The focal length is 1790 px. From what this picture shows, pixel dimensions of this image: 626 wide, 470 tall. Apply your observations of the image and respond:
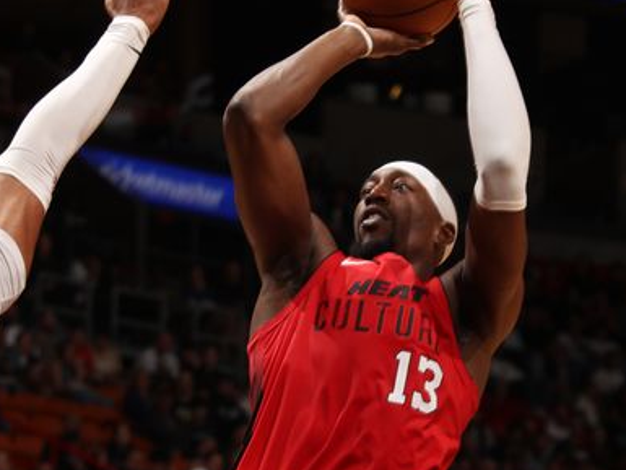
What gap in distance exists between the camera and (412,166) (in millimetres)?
4370

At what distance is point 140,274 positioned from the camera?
57.5 feet

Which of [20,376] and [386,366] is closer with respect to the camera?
[386,366]

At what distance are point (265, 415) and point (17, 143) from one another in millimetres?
909

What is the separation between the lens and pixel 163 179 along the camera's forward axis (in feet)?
60.5

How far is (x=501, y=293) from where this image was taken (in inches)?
165

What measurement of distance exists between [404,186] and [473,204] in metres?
0.24

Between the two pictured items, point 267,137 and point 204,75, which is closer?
point 267,137

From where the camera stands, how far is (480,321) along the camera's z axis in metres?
4.26

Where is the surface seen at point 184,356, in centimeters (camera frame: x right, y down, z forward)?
(-107, 102, 1499)

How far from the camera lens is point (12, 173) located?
11.8 ft

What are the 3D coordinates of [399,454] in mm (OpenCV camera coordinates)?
(192, 490, 3979)

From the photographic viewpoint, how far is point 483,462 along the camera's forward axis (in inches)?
590

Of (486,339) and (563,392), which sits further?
(563,392)

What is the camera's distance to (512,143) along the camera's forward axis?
4.06m

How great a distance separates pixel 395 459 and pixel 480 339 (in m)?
0.44

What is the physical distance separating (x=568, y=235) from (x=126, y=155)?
668cm

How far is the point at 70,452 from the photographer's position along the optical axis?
1229 cm

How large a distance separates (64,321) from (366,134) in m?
7.82

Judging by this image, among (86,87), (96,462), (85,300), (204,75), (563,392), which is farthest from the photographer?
(204,75)

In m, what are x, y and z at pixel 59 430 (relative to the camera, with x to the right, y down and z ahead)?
(-1.93, 1.49, 13.66)

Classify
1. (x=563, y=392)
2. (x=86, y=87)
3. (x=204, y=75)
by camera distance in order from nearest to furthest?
(x=86, y=87) < (x=563, y=392) < (x=204, y=75)

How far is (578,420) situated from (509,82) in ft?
46.8
